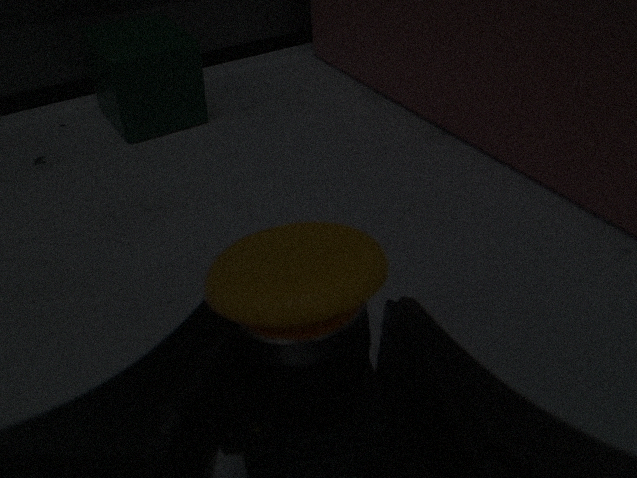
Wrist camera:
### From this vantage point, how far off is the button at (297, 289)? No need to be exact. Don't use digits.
nine centimetres

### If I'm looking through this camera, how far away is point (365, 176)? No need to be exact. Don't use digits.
twenty-six centimetres

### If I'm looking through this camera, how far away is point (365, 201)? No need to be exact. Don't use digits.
twenty-five centimetres

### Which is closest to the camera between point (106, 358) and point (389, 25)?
point (106, 358)

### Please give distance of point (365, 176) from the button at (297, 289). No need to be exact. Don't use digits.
seventeen centimetres

